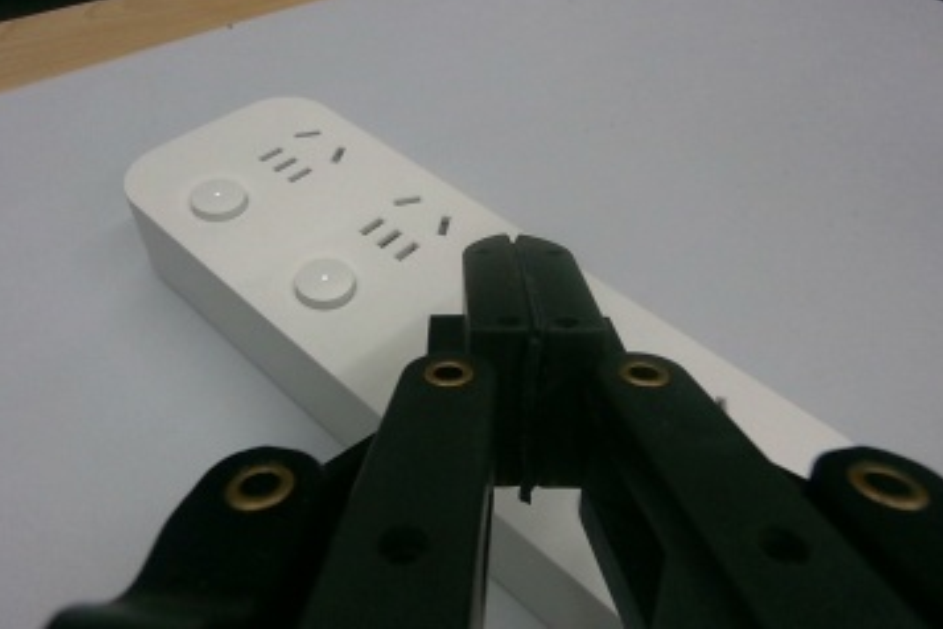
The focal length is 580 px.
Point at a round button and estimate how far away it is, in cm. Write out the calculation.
Position in the image: (323, 278)
Edge pixels: (294, 284), (355, 284)
Size in the image = 355 - 294 = 61 px
True size ≈ 1.5 cm
Distance from the camera = focal length * true size / size in the image = 580 * 1.5 / 61 = 14.3 cm
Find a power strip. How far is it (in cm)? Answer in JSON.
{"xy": [307, 233], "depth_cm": 15.4}
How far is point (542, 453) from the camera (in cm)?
8.6
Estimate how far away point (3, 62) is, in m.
0.268
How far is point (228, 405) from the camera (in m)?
0.154
